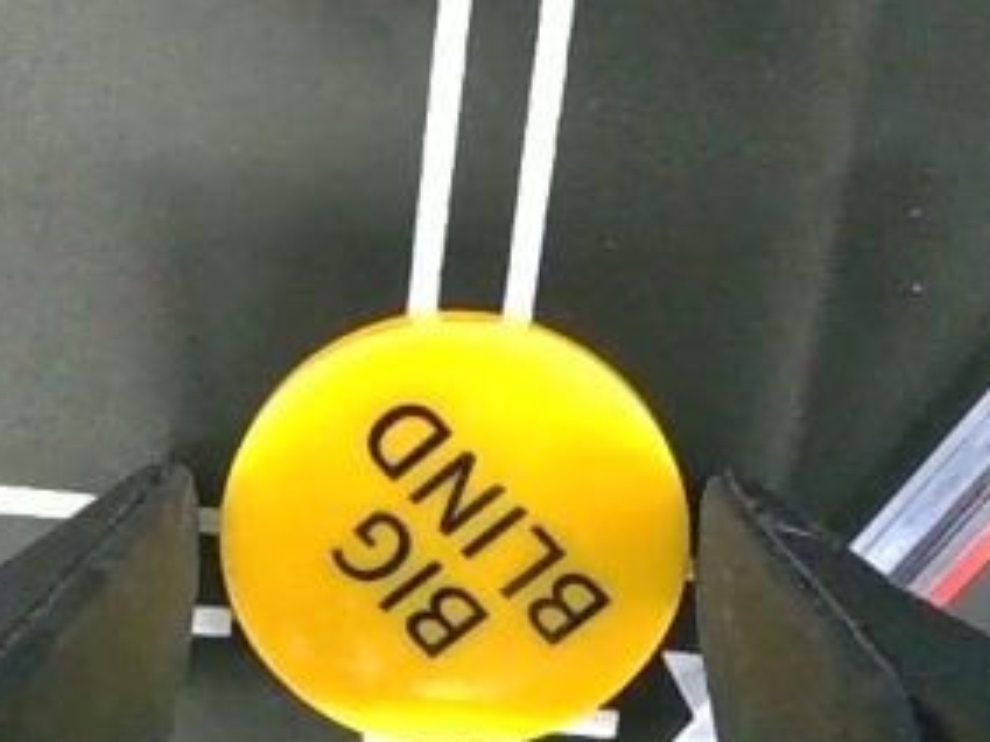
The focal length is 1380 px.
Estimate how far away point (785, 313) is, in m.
0.144
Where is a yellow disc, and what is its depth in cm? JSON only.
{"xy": [456, 537], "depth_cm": 14.0}
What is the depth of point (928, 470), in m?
0.149
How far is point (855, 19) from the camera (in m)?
0.135
